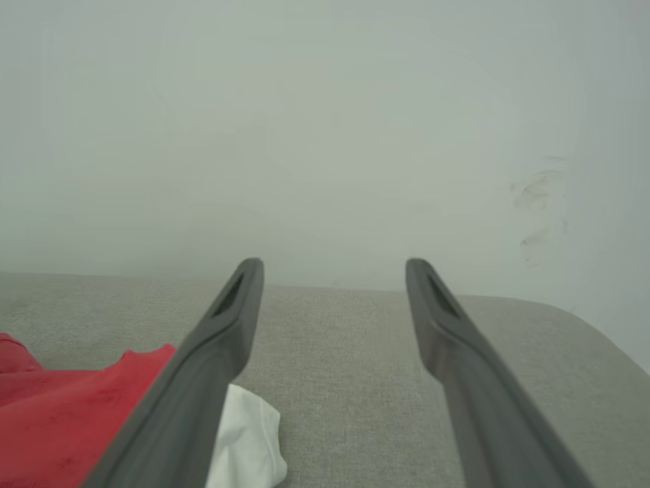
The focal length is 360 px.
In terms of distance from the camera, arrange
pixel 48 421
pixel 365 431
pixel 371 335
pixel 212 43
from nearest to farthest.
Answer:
pixel 48 421 < pixel 365 431 < pixel 371 335 < pixel 212 43

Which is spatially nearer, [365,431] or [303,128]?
[365,431]

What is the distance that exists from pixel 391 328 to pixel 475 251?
33.6cm

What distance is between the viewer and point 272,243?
2.144ft

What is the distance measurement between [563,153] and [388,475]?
58.3 cm

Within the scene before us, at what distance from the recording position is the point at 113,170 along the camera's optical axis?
0.62 m

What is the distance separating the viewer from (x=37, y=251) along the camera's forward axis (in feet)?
2.23

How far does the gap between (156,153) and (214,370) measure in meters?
0.62

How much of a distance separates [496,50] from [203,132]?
47.8 cm

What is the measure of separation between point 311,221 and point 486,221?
12.17 inches

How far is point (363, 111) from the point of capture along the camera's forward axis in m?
0.57

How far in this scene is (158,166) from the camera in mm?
615

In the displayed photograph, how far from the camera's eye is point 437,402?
292mm

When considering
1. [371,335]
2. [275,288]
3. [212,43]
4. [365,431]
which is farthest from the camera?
[212,43]

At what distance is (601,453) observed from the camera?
0.835ft

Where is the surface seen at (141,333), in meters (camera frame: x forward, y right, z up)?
(0.355, -0.183, -0.089)

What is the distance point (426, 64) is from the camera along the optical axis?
546mm

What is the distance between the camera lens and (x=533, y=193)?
0.61 m

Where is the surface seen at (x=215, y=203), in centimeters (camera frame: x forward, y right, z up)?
(63.3, -19.4, 7.1)

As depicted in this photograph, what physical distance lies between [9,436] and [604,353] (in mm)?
514

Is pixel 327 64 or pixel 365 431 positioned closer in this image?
pixel 365 431

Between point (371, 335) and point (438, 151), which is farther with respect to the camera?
point (438, 151)

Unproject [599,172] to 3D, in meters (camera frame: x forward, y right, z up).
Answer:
(0.592, 0.466, 0.121)
